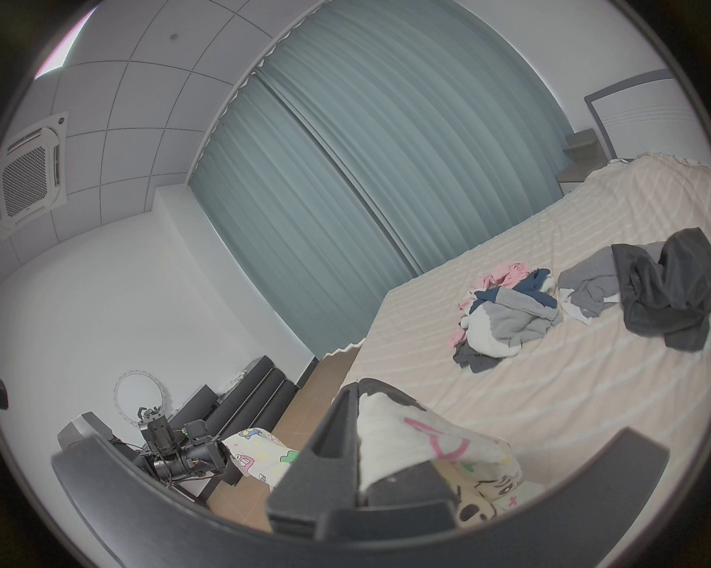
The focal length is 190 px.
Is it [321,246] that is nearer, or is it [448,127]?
[448,127]

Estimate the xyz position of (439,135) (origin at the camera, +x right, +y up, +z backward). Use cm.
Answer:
(57.1, 101.1, -103.5)

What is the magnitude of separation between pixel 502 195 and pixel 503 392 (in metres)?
1.330

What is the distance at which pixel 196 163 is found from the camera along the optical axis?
168.4 centimetres

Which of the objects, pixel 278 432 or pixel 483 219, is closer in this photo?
pixel 483 219

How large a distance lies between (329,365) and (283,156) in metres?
2.139

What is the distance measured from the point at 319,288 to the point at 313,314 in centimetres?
34.0

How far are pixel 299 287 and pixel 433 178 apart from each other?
1.543 m

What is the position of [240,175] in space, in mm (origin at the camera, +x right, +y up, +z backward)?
(-1159, 1098, -1587)

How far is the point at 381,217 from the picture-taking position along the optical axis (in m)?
1.382

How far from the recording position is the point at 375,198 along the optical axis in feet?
4.431

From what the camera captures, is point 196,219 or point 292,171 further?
point 196,219

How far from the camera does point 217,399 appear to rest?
1.277 metres

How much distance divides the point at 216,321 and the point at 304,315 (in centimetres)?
103.8

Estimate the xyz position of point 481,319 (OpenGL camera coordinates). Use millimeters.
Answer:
(348, -96, -466)

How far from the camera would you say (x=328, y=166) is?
1.347 m

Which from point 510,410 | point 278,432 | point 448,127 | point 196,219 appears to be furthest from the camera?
point 196,219

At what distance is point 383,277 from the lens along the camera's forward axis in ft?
5.300

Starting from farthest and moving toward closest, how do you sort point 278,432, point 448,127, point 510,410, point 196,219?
point 196,219, point 278,432, point 448,127, point 510,410

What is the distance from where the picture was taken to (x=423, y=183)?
1214 mm

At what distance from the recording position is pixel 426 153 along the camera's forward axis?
1.117 m

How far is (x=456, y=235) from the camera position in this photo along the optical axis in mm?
1287

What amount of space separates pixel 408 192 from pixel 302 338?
1911 mm
